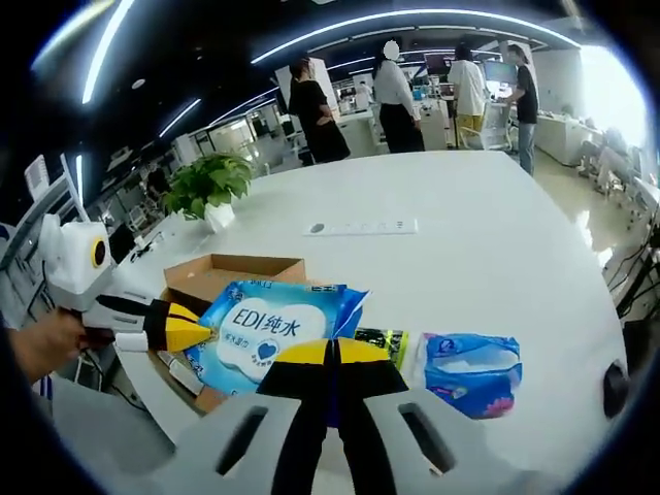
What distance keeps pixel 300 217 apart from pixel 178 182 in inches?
17.29

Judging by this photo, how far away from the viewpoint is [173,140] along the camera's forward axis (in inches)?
179.80

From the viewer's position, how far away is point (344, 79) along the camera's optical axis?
15.757ft

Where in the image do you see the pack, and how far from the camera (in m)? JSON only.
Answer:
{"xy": [271, 328], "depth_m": 0.157}

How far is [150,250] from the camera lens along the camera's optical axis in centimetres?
92.7

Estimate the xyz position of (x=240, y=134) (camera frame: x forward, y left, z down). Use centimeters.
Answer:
(521.9, 255.2, -310.5)

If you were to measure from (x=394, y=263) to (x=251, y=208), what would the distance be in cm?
66.9

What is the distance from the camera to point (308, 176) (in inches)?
37.63

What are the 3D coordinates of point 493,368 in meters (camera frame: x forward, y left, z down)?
(0.144, -0.161, 0.124)

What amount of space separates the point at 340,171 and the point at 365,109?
465.5 cm

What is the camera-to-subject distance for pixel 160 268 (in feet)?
2.291

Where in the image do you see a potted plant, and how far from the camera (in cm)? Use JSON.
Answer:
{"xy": [209, 186], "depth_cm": 64.4}

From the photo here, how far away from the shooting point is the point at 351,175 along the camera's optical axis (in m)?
0.813

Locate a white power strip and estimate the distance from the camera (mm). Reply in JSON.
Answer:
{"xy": [361, 226], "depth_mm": 517}

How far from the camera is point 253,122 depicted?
5.137 m

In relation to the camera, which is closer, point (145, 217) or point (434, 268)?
point (434, 268)

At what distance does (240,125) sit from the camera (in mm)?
5113

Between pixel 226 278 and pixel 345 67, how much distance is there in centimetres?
652.0

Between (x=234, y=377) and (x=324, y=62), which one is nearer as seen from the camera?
(x=234, y=377)

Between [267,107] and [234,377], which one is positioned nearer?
[234,377]
